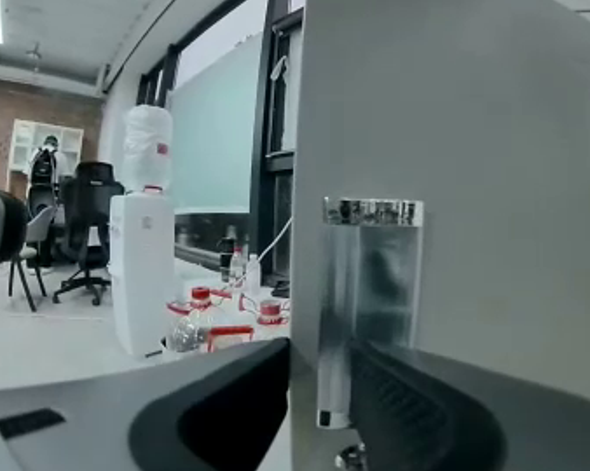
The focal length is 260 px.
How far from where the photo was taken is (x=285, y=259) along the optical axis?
1526 mm

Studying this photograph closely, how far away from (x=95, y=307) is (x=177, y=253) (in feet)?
2.670

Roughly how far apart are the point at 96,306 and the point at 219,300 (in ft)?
5.602

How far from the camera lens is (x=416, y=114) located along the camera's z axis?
0.328 feet

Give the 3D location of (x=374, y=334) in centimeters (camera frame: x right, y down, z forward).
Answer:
(3.2, 4.1, 10.4)

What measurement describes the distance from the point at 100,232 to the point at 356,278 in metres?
2.483

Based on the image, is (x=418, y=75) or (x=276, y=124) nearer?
(x=418, y=75)

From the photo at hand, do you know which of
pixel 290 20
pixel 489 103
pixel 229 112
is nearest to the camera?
pixel 489 103

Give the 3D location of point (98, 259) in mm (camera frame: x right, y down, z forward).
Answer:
(-1643, 219, 1976)

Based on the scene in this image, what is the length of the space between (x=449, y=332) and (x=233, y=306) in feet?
2.897

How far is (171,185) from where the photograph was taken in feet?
7.790

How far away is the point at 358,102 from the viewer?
106 millimetres

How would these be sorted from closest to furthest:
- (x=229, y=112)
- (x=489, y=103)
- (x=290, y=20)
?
(x=489, y=103), (x=290, y=20), (x=229, y=112)

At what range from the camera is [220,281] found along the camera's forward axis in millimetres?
1543

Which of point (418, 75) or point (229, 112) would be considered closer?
point (418, 75)

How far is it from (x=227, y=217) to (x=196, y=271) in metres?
0.426

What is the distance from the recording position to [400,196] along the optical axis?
10.3 cm

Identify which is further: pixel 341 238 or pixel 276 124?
pixel 276 124

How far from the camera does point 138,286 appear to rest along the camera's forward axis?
4.171ft

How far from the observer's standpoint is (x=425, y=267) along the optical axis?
10.0 centimetres

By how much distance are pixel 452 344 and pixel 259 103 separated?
4.927ft

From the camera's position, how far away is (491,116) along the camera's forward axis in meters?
0.090

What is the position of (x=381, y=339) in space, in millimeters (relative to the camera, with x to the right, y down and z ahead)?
(35, 44, 103)
